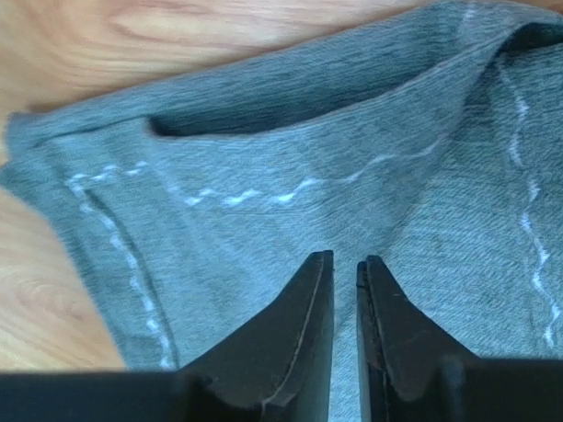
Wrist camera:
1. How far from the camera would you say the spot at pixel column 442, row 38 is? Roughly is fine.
approx. 15 centimetres
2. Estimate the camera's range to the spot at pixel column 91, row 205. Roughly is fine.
approx. 27 centimetres
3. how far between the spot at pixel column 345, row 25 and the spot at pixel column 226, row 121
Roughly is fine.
approx. 6 centimetres
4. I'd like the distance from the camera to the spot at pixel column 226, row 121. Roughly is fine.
approx. 21 centimetres
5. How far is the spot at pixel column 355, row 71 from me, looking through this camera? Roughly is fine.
approx. 17 centimetres
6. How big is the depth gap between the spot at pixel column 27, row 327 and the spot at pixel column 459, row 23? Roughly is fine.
approx. 27 centimetres
